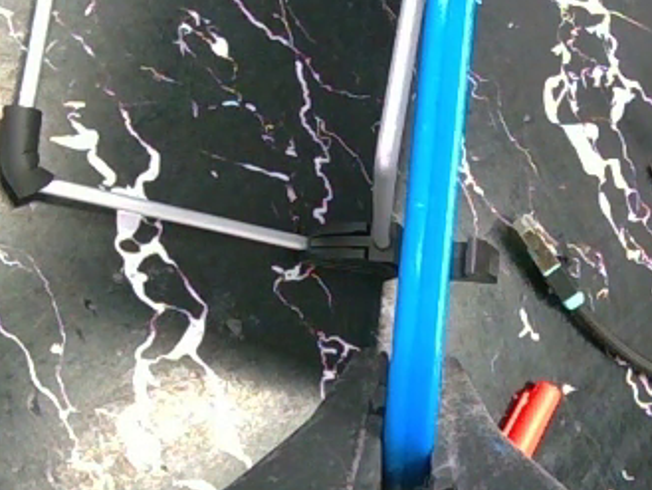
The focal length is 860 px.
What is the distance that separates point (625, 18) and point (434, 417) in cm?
32.0

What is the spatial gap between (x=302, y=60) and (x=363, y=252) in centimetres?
7.3

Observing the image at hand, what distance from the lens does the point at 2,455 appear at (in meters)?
0.26

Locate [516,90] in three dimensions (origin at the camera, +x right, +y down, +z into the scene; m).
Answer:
(0.080, -0.064, 0.351)

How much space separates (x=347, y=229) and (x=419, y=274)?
0.649 feet

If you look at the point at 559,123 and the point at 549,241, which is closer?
the point at 549,241

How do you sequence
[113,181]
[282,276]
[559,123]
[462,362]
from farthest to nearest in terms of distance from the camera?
[559,123], [462,362], [282,276], [113,181]

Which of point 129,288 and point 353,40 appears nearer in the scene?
point 129,288

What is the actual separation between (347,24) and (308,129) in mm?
44

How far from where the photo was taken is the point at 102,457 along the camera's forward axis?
0.27 m

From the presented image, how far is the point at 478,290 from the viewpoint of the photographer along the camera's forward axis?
336mm

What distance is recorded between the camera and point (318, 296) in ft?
1.01

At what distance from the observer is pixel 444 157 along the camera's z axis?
106 millimetres

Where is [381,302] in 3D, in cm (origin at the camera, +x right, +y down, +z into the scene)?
(2.1, 2.1, 31.5)

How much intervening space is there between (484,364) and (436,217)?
0.776 ft

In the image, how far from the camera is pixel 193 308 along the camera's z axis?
11.32 inches

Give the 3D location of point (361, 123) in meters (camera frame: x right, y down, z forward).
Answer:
(0.014, -0.045, 0.319)

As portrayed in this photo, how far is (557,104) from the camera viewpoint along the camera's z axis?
36.1 centimetres

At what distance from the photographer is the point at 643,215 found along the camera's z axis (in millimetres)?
380

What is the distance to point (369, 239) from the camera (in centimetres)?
29.5

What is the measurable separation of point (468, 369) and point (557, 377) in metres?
0.04

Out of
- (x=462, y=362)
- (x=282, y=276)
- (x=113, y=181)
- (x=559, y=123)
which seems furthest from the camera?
(x=559, y=123)

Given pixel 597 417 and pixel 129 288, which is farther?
pixel 597 417
